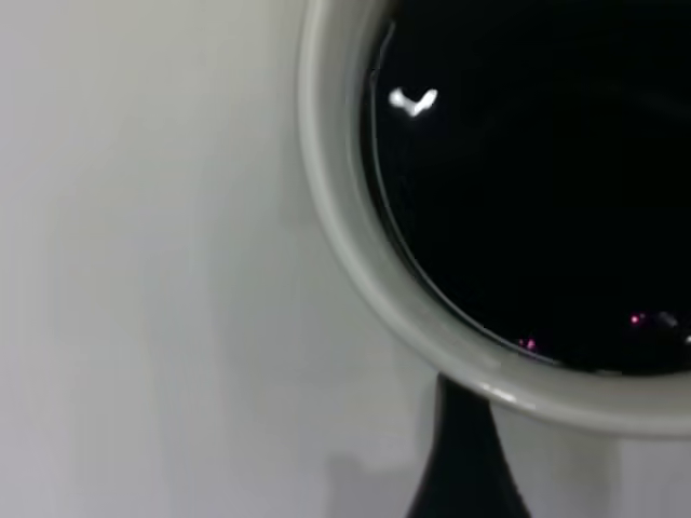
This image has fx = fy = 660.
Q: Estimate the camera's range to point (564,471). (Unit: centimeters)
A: 17.4 cm
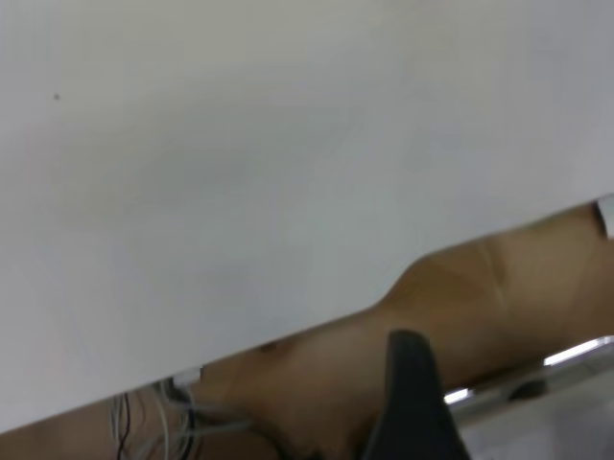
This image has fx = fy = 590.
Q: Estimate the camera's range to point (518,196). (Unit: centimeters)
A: 46.9 cm
